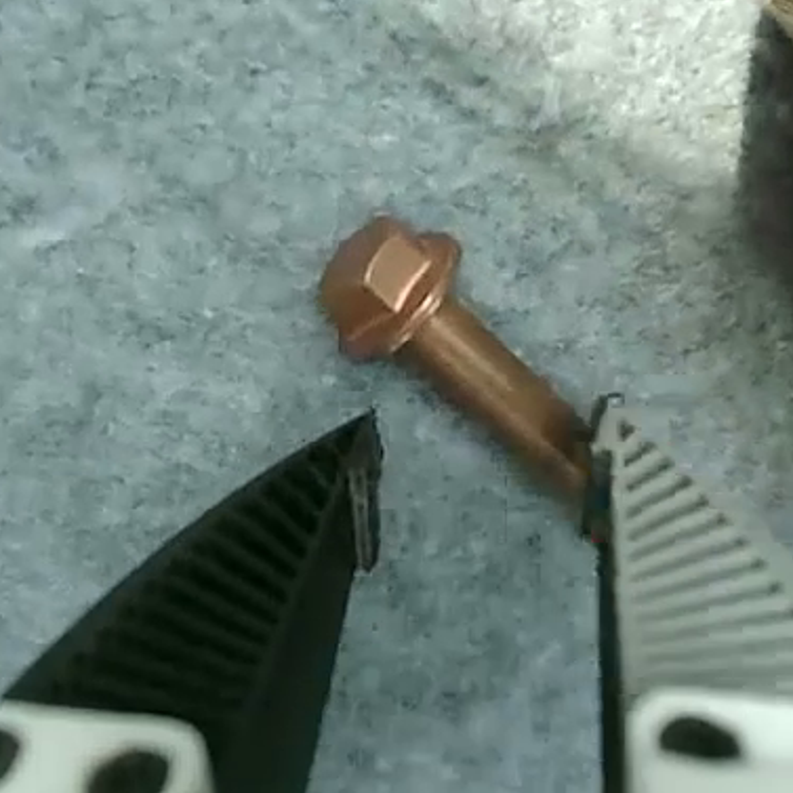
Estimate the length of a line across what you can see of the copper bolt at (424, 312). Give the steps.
Physical size ~ 4.2 cm
Opposite edges: (335, 253), (575, 412)
Apparent size = sqrt((575 - 335)**2 + (412 - 253)**2) = 288 px
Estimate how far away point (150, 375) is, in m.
0.139
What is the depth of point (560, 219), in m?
0.129
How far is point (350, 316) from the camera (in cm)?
12.6
